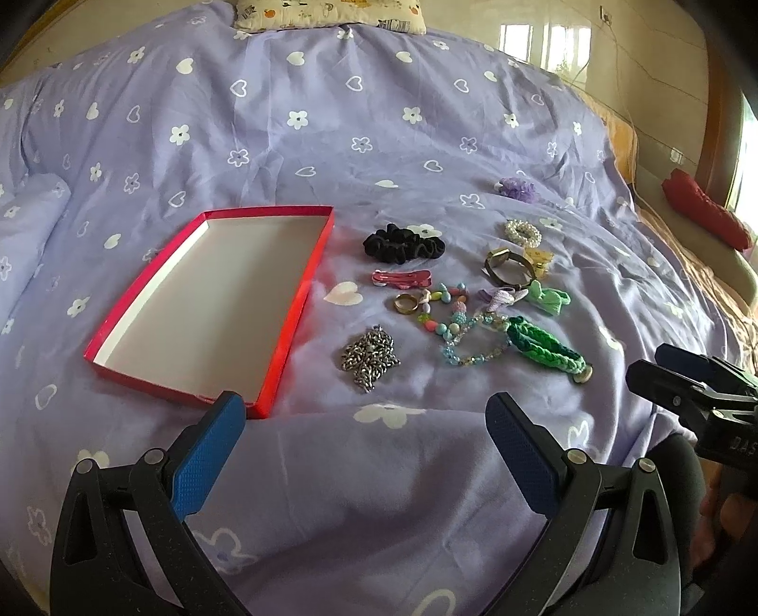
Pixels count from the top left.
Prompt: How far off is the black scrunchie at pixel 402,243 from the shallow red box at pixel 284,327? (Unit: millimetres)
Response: 171 mm

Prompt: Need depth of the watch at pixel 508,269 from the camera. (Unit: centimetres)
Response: 31.6 cm

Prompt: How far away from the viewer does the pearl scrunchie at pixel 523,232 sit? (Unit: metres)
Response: 0.378 m

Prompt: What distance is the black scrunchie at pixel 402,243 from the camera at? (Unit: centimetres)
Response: 32.1 cm

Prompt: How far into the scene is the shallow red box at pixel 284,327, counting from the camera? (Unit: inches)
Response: 8.6 in

